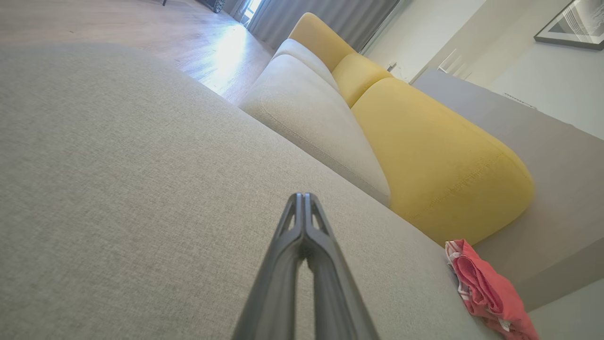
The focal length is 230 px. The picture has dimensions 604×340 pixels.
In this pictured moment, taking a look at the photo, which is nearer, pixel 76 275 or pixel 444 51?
pixel 76 275

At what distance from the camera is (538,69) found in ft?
4.04

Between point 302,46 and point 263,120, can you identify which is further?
point 302,46

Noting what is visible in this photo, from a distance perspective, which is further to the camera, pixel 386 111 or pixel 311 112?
pixel 386 111

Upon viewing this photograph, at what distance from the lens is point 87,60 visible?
10.32 inches

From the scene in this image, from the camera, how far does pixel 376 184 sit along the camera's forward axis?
29.46 inches

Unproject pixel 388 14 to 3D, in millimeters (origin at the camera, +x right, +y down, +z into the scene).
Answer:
(1192, -2295, 3114)

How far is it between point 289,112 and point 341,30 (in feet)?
10.83

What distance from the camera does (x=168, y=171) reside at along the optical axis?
213 millimetres

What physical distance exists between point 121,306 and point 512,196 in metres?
0.92

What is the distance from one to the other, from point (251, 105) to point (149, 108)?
1.259ft

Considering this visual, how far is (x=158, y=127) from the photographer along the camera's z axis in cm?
24.6

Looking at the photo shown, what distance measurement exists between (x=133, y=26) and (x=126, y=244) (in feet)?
5.07

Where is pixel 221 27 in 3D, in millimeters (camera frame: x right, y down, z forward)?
(-821, -1564, 2317)

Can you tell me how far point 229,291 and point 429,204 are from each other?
28.25 inches

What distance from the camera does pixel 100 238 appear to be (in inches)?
5.75

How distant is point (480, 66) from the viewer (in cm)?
161.8

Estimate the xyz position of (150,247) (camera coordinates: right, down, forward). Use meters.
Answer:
(-0.108, 0.048, 0.161)

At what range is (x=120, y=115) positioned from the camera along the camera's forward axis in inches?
8.91

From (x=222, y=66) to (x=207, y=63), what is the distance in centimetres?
12.2

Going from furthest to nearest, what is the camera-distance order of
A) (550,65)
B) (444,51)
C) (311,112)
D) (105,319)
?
1. (444,51)
2. (550,65)
3. (311,112)
4. (105,319)

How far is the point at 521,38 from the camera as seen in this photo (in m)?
1.43

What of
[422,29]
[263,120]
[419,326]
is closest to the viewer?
[419,326]
